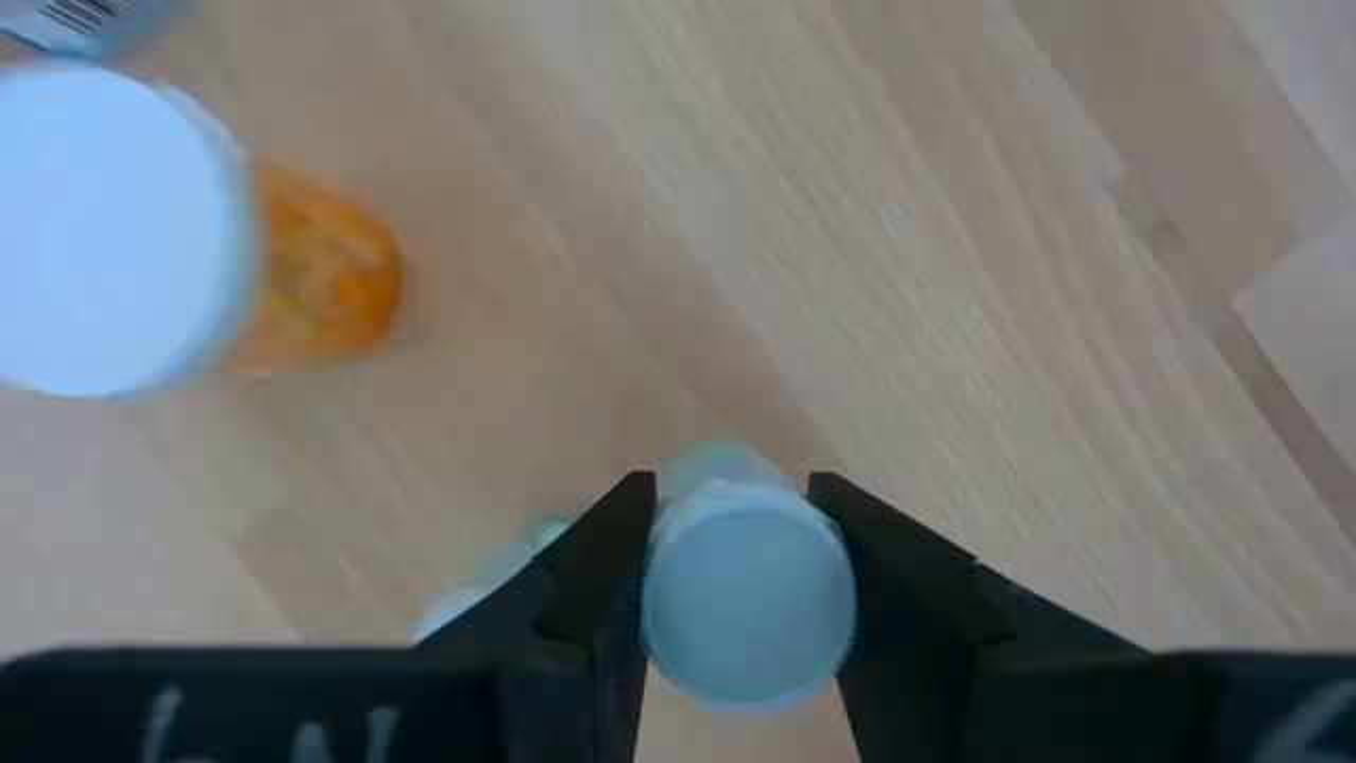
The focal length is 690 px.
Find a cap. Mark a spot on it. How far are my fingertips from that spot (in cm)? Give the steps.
Where the fingertips would meet: at (741, 495), depth ≈ 10.9 cm
Cap: at (130, 253), depth ≈ 9.2 cm
Ahead = object depth - fingertip depth = 9.2 - 10.9 = -1.7 cm
Right of the fingertips ≈ -8.4 cm
Down from the fingertips ≈ -3.5 cm
Total distance = sqrt(ahead^2 + right^2 + down^2) = sqrt((-1.7)^2 + (-8.4)^2 + (-3.5)^2) = 9.3 cm
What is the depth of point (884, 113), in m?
0.154
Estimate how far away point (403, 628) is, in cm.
16.3
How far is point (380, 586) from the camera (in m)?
0.162
